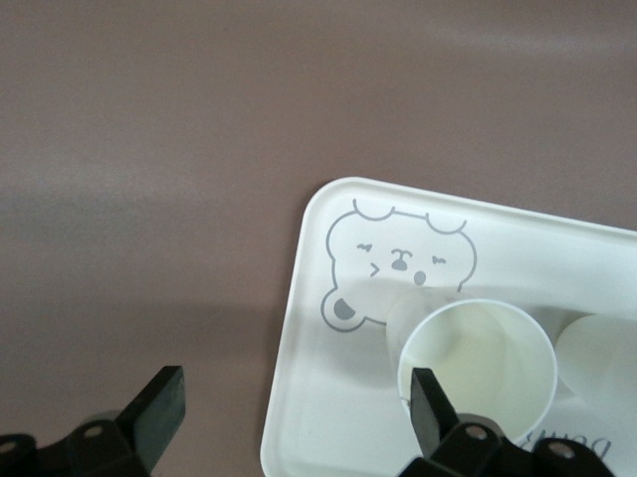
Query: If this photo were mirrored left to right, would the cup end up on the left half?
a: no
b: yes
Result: b
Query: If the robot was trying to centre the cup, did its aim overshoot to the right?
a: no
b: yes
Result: a
